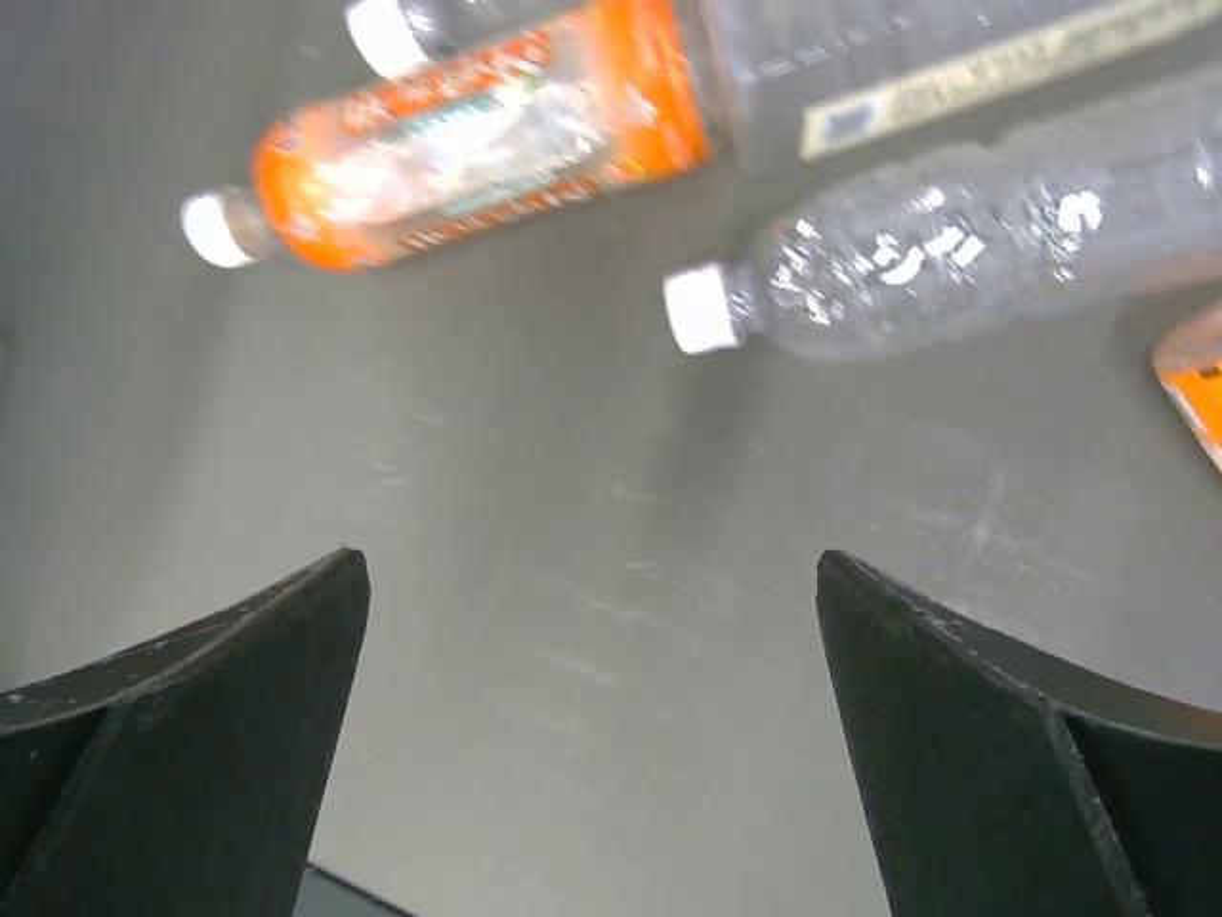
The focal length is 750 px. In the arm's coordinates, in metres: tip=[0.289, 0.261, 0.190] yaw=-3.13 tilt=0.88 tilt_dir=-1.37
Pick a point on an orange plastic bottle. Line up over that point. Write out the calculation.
Orange plastic bottle: at (575, 109)
Going straight down, the gripper lands at: (690, 508)
Offset right in the picture ≈ -0.032 m
Offset up in the picture ≈ 0.141 m
Picture right, in the arm's axes = (cos(yaw), sin(yaw)) = (cos(-3.13), sin(-3.13)) = (-1.000, -0.012)
Picture up, in the arm's axes = (-sin(yaw), cos(yaw)) = (0.012, -1.000)
Move = offset right · picture right + offset up · picture up = -0.032 · (-1.000, -0.012) + 0.141 · (0.012, -1.000) = (0.034, -0.141) m
New position = tip + move = (0.289, 0.261) + (0.034, -0.141) = (0.323, 0.120) m
Length of the move = √(0.034² + (-0.141)²) = 0.145 m
Lined up before the move (within 0.02 m)? 0.145 ≥ 0.02, so no
